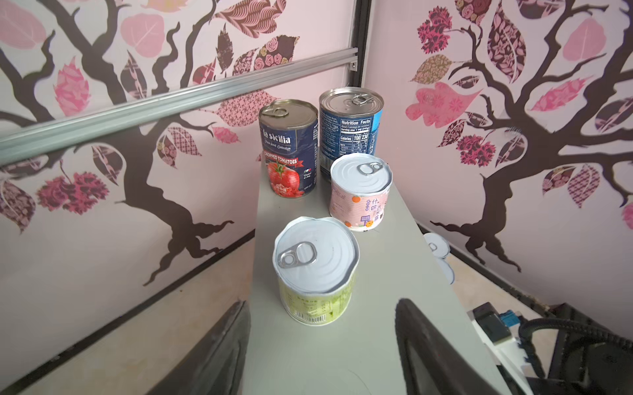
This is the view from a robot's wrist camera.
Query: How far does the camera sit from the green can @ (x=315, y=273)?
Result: Around 7.0 inches.
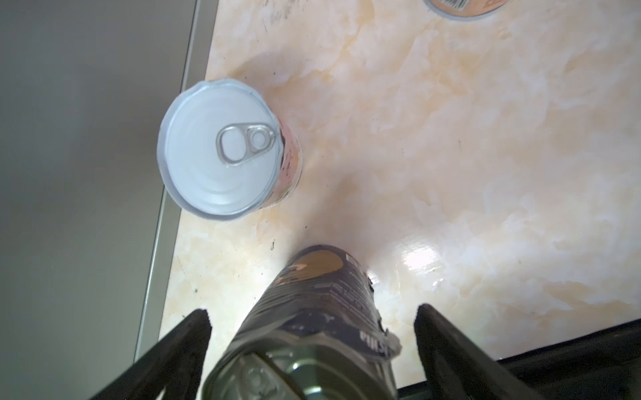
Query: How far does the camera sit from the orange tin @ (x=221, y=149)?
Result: Around 5.0 inches.
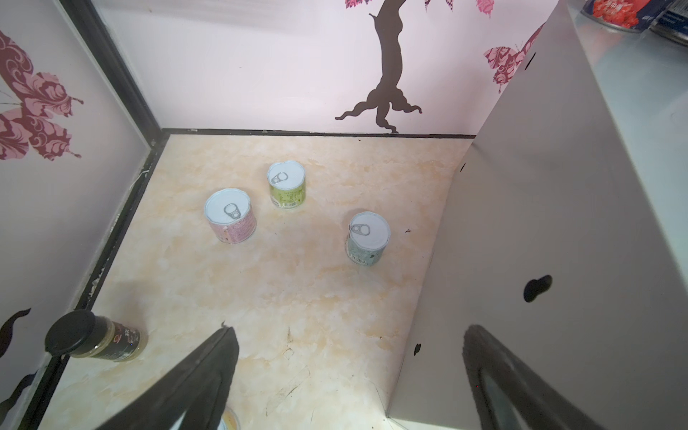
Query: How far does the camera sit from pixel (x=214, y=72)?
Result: Around 21.2 inches.
